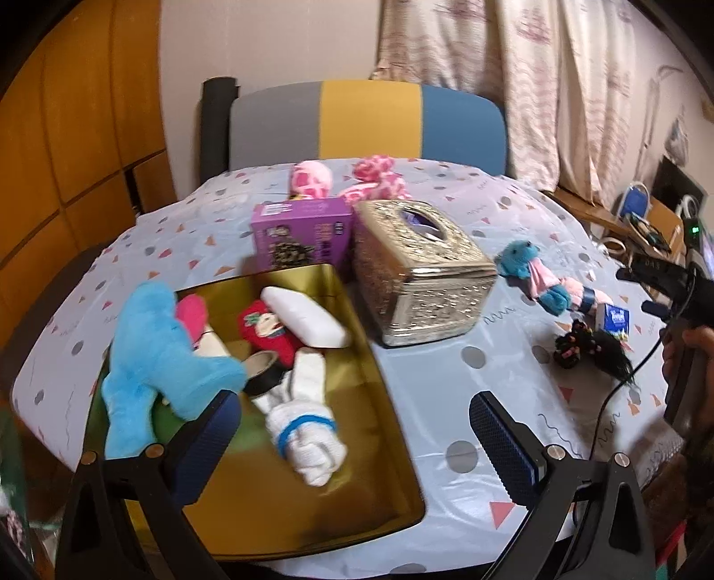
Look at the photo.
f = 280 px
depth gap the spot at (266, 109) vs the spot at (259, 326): 0.540 meters
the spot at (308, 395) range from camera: 0.216 meters
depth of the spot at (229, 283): 0.291 meters
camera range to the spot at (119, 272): 0.402 meters
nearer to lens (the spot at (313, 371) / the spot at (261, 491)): the spot at (261, 491)
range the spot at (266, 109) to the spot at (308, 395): 1.061 meters
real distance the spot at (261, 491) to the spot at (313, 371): 0.116 meters
